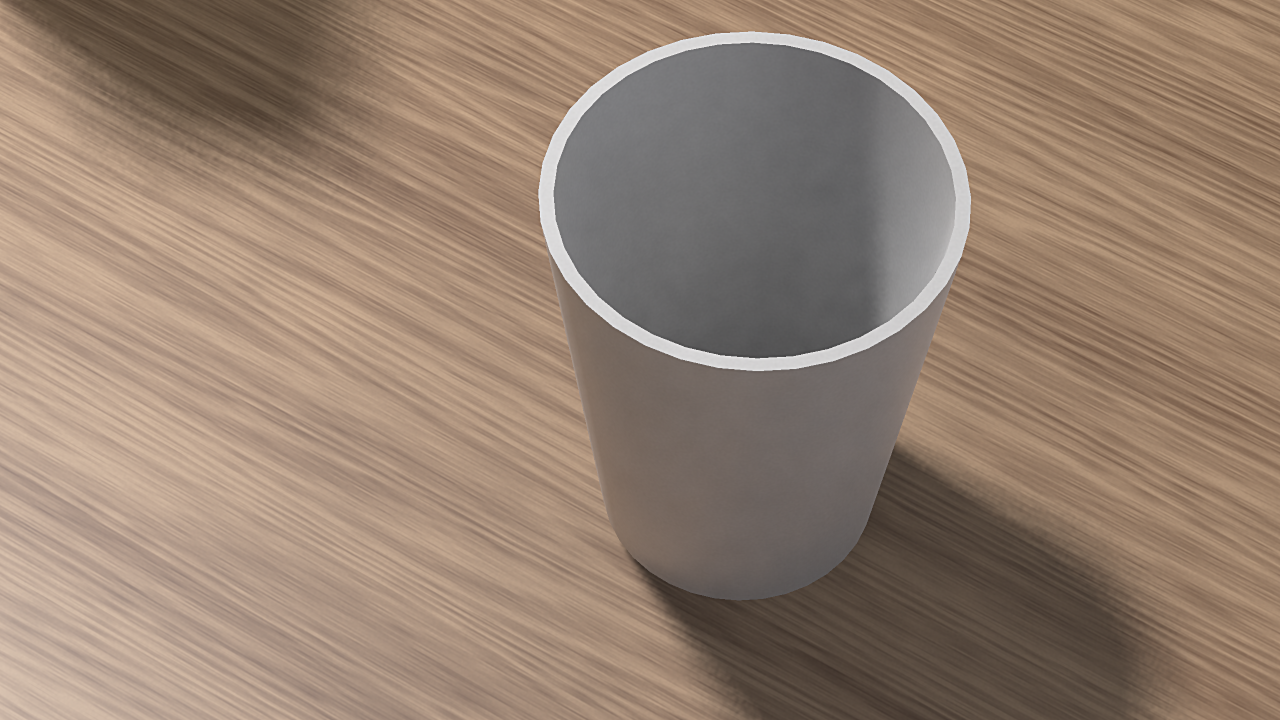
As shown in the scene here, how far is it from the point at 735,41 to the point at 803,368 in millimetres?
83

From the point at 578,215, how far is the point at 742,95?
0.143 feet

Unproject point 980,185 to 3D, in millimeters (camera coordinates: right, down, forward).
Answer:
(81, -41, 833)

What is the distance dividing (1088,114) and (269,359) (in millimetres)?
206

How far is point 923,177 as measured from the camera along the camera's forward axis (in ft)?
2.353

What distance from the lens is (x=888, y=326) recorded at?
679 mm

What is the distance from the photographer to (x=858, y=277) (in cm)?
75.5

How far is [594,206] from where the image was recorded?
72.9 cm

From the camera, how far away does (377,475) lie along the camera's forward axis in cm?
78.2

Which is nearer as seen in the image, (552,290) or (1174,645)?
(1174,645)

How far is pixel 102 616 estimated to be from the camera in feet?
2.494

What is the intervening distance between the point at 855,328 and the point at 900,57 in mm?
114

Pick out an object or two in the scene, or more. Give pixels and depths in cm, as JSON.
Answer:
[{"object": "cup", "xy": [749, 259], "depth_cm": 76.7}]

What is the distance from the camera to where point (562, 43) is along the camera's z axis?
0.857 meters

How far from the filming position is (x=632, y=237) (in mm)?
748

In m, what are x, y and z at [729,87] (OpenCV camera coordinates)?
(0.019, -0.057, 0.730)

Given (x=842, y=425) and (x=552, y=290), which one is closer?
(x=842, y=425)

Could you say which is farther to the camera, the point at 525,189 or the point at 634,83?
the point at 525,189
